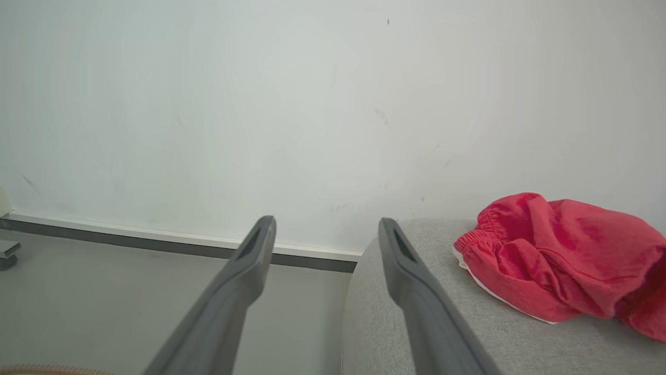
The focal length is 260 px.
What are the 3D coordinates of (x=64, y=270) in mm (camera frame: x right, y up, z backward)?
(-701, -213, -615)

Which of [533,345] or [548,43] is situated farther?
[548,43]

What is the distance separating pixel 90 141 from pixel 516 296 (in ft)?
2.782

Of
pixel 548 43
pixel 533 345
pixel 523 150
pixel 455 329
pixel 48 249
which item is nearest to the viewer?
pixel 455 329

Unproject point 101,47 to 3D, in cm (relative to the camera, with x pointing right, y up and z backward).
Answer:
(-46.3, 28.0, -50.6)

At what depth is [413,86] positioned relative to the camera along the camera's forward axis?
51.7 centimetres

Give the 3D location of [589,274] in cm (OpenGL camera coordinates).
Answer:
(20.0, -6.7, -18.9)

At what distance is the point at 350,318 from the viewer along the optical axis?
0.359 metres

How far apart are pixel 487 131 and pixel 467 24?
20.5 cm

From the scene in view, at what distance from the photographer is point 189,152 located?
594 millimetres

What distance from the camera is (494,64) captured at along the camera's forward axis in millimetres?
493

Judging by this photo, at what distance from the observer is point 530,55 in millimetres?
482

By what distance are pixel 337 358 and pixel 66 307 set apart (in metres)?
0.620

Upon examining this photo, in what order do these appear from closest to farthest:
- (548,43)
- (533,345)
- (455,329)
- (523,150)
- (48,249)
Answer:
(455,329) → (533,345) → (548,43) → (523,150) → (48,249)

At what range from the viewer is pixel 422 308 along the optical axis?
0.216 ft

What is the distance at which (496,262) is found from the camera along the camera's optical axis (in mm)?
223

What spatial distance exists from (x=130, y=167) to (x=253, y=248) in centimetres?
71.0

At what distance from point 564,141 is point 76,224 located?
1.241 metres

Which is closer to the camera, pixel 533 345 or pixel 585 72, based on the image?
pixel 533 345

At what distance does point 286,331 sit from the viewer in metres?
0.547

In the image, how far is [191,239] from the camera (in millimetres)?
690

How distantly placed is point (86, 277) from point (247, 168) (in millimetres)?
505

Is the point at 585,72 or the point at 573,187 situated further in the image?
the point at 573,187
